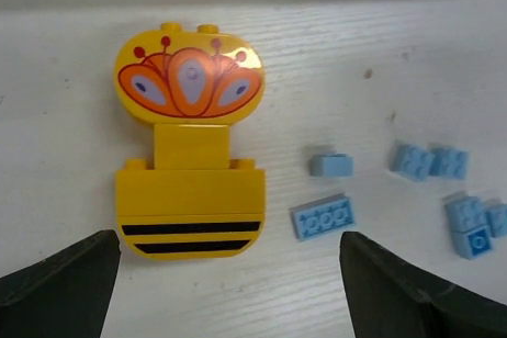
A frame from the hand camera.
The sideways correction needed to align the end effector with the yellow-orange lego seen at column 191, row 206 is 0.019m to the left.
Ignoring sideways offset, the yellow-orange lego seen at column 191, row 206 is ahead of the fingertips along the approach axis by 0.028m.
